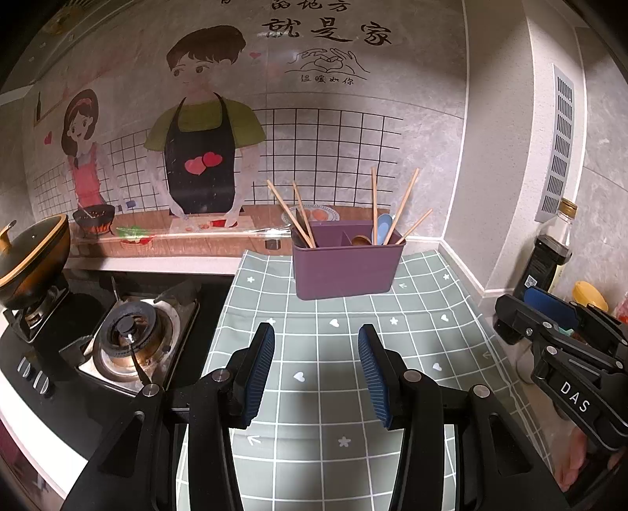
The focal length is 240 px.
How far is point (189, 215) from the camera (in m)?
0.478
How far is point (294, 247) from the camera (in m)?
0.362
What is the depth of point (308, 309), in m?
0.398
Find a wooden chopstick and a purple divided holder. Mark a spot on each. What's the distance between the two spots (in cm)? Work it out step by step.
Wooden chopstick: at (406, 194), depth ≈ 40.2 cm
Purple divided holder: at (336, 268), depth ≈ 38.7 cm
Offset across the image ≈ 18.7 cm
Depth offset = 40.2 − 38.7 = 1.5 cm
Distance = √(offset across the image² + depth offset²) = √(18.7² + 1.5²) = 18.8 cm
